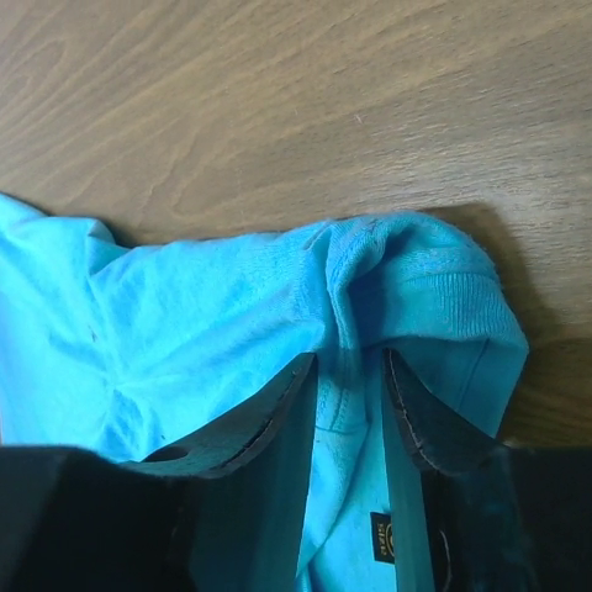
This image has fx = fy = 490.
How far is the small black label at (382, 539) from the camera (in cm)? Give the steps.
True size ≈ 1.7 cm
Opposite edges: (380, 514), (384, 562)
Apparent size = √((384 − 380)² + (562 − 514)²) = 48 px
Distance from the camera = focal length × true size ÷ apparent size = 490 × 1.7 ÷ 48 = 17.4 cm
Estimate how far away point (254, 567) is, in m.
0.071
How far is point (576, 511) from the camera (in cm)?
3.1
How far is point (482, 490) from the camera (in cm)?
3.7
